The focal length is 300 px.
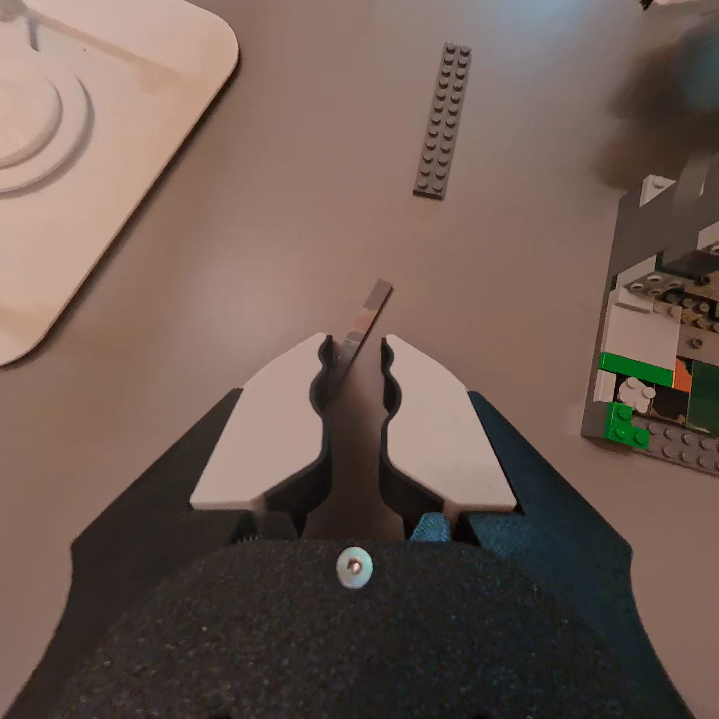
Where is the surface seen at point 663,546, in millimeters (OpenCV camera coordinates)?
(134, 83, 133)

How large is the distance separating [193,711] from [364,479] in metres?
0.104

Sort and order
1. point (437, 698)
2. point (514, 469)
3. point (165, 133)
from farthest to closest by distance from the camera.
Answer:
point (165, 133), point (514, 469), point (437, 698)

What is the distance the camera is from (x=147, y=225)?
15.6 cm

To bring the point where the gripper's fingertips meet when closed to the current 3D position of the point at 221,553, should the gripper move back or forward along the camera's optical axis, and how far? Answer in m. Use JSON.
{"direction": "back", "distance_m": 0.093}

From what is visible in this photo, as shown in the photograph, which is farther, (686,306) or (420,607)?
(686,306)

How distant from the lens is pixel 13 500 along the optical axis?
0.435 feet

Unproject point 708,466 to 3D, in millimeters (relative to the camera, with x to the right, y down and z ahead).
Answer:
(156, 48, 135)

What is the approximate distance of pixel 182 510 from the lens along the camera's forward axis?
0.060 metres

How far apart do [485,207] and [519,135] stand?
5.0 cm

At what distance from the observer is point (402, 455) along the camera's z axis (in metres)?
0.073

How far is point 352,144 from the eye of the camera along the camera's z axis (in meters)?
0.166

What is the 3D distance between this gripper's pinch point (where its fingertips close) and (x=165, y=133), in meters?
0.151

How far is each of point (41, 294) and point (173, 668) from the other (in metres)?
0.180

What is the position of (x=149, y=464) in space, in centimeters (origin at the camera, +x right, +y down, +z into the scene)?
(-9.5, 4.7, 13.6)

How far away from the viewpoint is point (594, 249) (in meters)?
0.157

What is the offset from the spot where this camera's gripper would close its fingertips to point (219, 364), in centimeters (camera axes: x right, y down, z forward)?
(-6.6, 1.1, 0.1)

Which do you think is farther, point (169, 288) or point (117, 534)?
point (169, 288)

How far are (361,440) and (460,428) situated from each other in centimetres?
6.7

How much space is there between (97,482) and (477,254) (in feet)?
0.689

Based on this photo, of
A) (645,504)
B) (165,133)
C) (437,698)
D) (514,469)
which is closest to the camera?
(437,698)

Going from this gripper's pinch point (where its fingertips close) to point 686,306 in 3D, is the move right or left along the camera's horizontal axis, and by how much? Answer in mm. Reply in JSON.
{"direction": "right", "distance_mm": 160}

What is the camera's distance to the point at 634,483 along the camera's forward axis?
138 mm

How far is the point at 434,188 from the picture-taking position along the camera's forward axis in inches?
6.19

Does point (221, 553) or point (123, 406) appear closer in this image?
point (221, 553)

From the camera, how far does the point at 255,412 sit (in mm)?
84

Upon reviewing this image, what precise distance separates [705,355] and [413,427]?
0.529 ft
